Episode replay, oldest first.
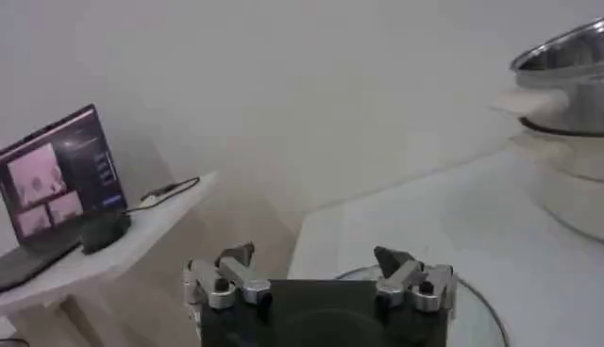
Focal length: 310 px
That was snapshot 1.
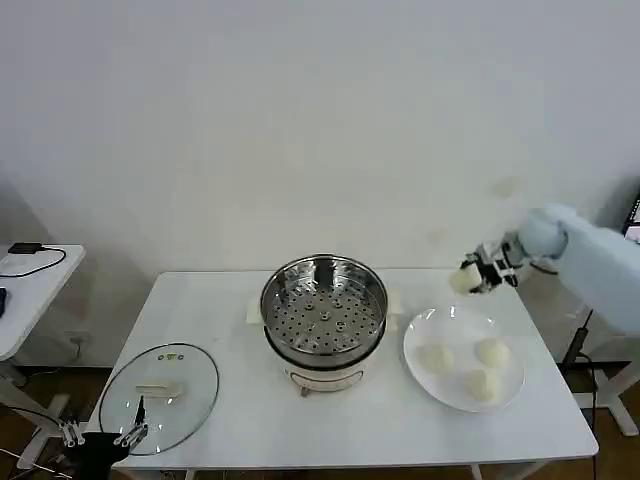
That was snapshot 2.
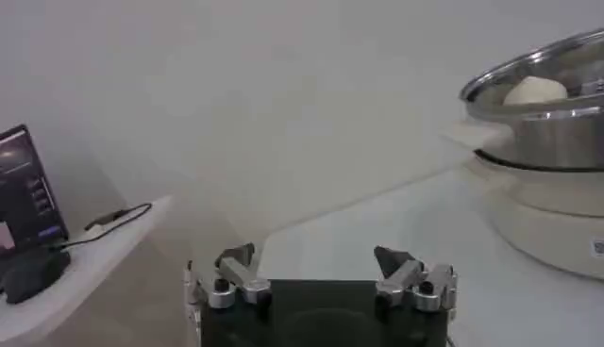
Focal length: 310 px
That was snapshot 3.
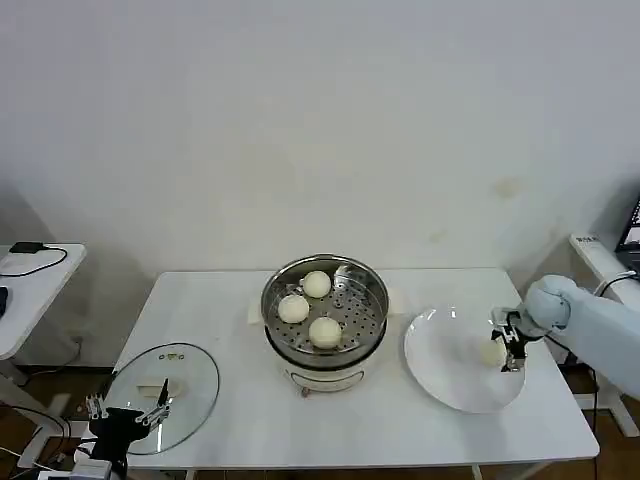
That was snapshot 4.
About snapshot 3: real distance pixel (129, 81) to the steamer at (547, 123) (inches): 29.9
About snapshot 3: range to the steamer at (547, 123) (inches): 11.3
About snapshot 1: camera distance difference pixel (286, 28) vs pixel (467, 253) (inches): 8.9
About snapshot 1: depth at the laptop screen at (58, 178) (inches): 30.0
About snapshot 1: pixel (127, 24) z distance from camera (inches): 29.2
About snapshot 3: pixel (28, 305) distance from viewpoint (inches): 15.9
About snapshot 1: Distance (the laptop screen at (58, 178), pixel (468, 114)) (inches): 38.4
